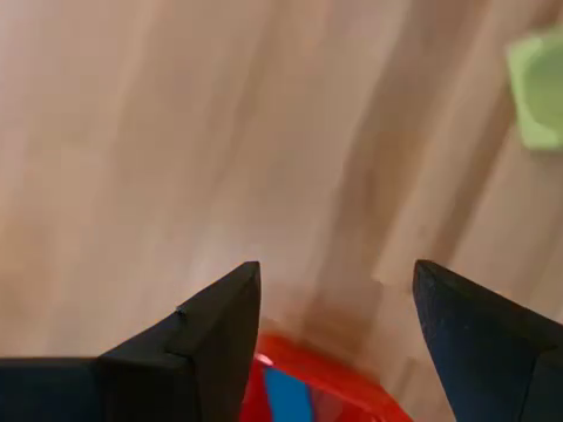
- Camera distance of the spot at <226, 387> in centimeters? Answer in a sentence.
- From the lens, the spot at <226, 387> is about 7.5 centimetres away.
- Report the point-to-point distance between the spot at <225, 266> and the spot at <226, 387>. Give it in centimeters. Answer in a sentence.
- Going straight from the spot at <225, 266> to the spot at <226, 387> covers 16.2 centimetres.
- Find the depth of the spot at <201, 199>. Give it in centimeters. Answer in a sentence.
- The spot at <201, 199> appears at a camera distance of 23.0 centimetres.
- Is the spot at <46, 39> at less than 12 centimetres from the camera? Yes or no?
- No.
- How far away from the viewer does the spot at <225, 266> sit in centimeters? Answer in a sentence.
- Along the camera's viewing axis, the spot at <225, 266> is 23.5 centimetres out.
